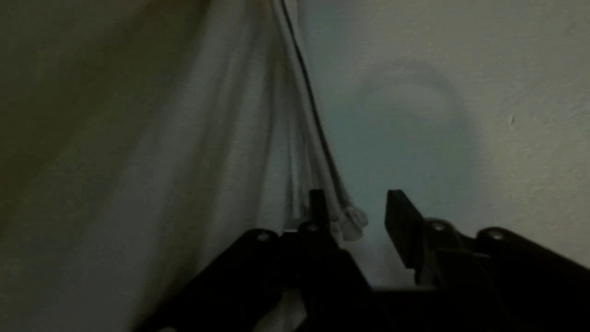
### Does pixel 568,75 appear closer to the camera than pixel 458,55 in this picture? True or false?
true

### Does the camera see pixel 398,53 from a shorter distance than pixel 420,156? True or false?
false

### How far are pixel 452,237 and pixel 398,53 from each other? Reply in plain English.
Pixel 452,237 and pixel 398,53 are 22.6 cm apart.

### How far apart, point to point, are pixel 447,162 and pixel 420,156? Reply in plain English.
In the real scene, pixel 447,162 and pixel 420,156 are separated by 1.8 cm, point to point.

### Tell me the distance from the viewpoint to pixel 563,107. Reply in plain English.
From the viewpoint of this photo, pixel 563,107 is 23.7 cm away.

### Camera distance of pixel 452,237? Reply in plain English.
The camera is separated from pixel 452,237 by 12.1 cm.

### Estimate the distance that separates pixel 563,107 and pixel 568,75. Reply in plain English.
The Euclidean distance from pixel 563,107 to pixel 568,75 measures 3.1 cm.

